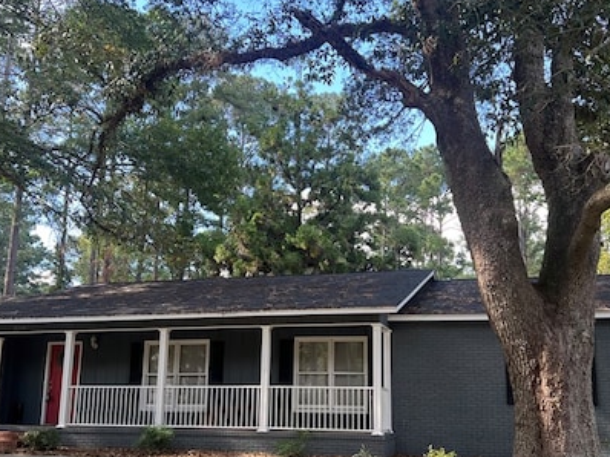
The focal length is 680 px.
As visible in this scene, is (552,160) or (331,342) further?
(331,342)

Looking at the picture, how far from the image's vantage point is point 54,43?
12.7 metres

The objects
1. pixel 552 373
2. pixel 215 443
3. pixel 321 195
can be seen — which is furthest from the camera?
pixel 321 195

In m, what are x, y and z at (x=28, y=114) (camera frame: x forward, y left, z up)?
(14.19, 5.78, 2.37)

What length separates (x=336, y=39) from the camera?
327 inches

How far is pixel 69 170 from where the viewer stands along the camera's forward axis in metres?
13.5

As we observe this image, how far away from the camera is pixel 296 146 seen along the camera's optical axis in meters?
25.2

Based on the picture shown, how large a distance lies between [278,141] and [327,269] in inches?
209

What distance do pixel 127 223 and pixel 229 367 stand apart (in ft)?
14.1

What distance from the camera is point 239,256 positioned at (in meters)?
23.3

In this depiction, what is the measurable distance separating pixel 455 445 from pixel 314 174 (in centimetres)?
1400

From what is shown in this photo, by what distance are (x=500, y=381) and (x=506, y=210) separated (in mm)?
7129

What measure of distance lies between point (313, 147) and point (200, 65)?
1638 centimetres

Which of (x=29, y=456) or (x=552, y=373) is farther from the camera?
(x=29, y=456)

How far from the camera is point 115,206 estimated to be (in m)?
15.6

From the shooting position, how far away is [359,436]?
40.6 feet

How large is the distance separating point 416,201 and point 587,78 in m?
31.0

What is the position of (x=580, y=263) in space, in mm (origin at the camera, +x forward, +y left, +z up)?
(6179, -2507, -318)

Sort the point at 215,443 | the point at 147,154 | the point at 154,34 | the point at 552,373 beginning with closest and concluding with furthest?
1. the point at 552,373
2. the point at 154,34
3. the point at 215,443
4. the point at 147,154

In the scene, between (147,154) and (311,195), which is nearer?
(147,154)

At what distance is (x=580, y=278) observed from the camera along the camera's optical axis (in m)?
6.21

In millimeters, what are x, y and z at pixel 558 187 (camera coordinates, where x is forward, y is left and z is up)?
(6386, -2377, 376)

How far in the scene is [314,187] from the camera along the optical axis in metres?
25.0
